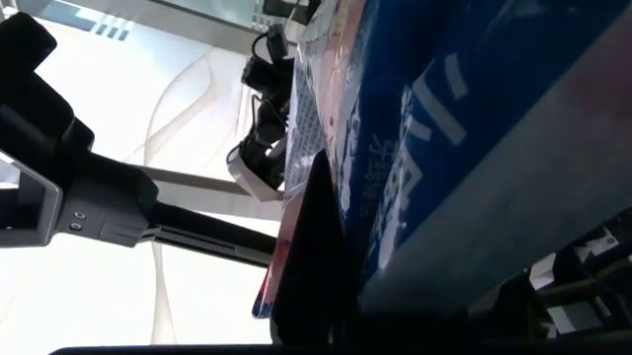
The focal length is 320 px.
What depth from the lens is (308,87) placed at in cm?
11.9
